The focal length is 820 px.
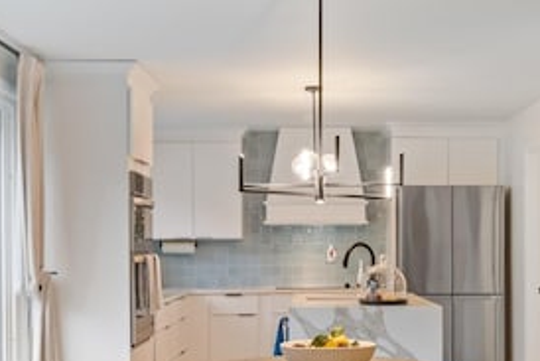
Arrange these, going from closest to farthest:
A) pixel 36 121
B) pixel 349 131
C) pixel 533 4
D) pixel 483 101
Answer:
pixel 533 4
pixel 36 121
pixel 483 101
pixel 349 131

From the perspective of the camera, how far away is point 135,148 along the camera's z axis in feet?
17.4

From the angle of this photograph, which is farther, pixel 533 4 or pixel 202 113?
pixel 202 113

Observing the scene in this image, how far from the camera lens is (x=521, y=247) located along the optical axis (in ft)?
22.9

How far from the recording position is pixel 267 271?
26.5 feet

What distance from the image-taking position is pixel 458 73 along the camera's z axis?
5.44 m

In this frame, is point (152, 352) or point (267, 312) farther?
point (267, 312)

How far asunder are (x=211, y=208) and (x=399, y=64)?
310 cm

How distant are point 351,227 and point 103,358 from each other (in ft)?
12.0

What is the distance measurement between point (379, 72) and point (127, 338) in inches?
91.9

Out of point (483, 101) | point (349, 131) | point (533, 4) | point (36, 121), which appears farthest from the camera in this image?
point (349, 131)

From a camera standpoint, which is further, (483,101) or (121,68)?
(483,101)

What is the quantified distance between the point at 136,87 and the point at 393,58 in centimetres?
165

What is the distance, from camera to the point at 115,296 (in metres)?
5.02

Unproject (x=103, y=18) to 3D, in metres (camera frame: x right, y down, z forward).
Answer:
(-0.82, -0.80, 4.25)

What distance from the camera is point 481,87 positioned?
591 cm

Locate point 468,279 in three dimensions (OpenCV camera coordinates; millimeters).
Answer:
(1748, 867, 7081)

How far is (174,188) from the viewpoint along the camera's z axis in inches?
307

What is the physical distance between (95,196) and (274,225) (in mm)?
3161

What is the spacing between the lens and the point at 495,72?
538cm

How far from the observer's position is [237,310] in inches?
294

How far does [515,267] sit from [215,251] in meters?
2.88

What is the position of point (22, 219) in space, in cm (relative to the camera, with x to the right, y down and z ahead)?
(-142, 24, 483)
